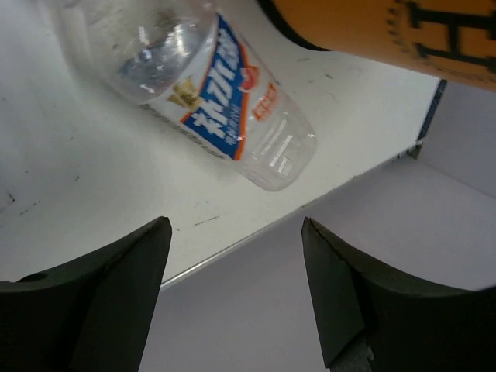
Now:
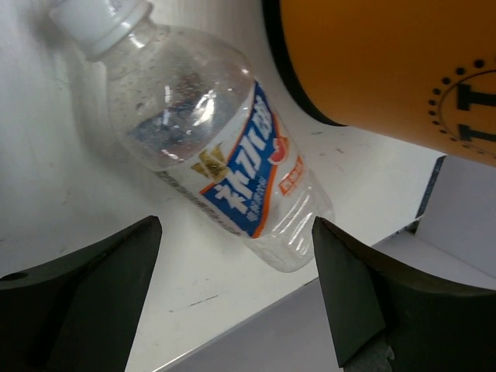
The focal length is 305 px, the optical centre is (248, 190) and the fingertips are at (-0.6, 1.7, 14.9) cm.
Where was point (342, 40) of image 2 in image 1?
out of view
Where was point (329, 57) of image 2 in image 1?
out of view
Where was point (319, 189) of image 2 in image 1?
[297, 114]
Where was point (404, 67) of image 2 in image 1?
out of view
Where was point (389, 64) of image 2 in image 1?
out of view
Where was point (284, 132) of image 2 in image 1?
[255, 62]
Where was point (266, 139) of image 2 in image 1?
[234, 69]
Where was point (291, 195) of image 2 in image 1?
[265, 120]
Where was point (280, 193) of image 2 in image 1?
[254, 118]
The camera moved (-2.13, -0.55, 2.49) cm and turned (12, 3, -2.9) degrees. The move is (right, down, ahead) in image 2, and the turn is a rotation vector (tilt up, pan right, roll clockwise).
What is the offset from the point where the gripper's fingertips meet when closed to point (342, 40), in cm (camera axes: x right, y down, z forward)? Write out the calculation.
Same point in image 1: out of view, so can't triangulate
Depth by eye ≈ 15.7 cm
Right of the camera = (x − centre x) × depth ÷ focal length = (342 − 248) × 15.7 ÷ 305 = 4.8 cm
Down from the camera = (y − centre y) × depth ÷ focal length = (40 − 190) × 15.7 ÷ 305 = -7.7 cm
Offset = (right, down, depth) − fingertips = (4.8, -7.7, 15.7) − (-0.6, 1.7, 14.9) = (5.4, -9.4, 0.8) cm
Between the fingers? no
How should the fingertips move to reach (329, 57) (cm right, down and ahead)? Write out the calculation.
Same point in image 1: out of view, so can't triangulate
Depth by eye ≈ 17.0 cm
Right of the camera = (x − centre x) × depth ÷ focal length = (329 − 248) × 17.0 ÷ 305 = 4.5 cm
Down from the camera = (y − centre y) × depth ÷ focal length = (57 − 190) × 17.0 ÷ 305 = -7.4 cm
Offset = (right, down, depth) − fingertips = (4.5, -7.4, 17.0) − (-0.6, 1.7, 14.9) = (5.1, -9.1, 2.1) cm
Between the fingers? no
